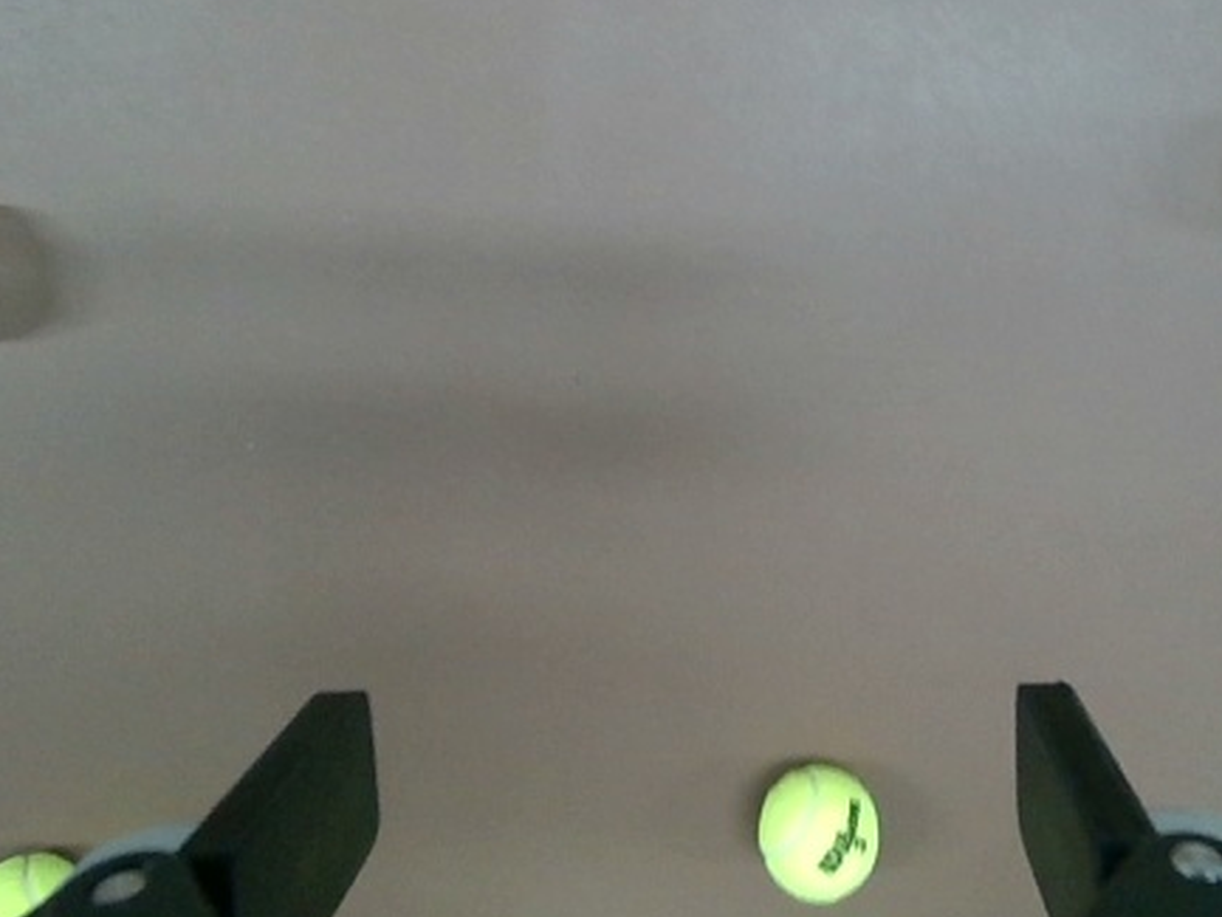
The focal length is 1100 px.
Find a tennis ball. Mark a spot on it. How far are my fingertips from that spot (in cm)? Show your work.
Where the fingertips would meet: at (697, 701), depth ≈ 16.4 cm
Tennis ball: at (822, 828), depth ≈ 59.5 cm
Forward = object depth − fingertip depth = 59.5 − 16.4 = 43.1 cm
Right of the fingertips ≈ 4.0 cm
Down from the fingertips ≈ 22.8 cm
Straight-line distance = √(forward² + right² + down²) = √(43.1² + 4.0² + 22.8²) = 48.9 cm
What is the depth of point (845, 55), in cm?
58.0
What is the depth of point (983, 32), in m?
0.58
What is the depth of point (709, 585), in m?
0.63
